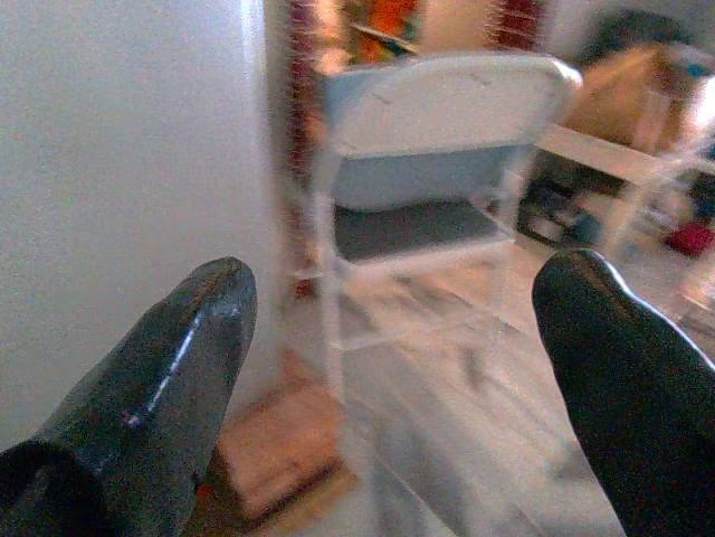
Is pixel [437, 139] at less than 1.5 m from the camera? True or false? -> True.
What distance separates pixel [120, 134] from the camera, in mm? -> 424 mm.
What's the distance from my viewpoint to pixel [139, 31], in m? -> 0.400 m.
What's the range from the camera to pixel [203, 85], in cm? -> 46.5 cm.
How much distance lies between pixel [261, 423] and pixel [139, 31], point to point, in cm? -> 60.5 cm.
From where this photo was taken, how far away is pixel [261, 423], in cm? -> 77.1 cm.
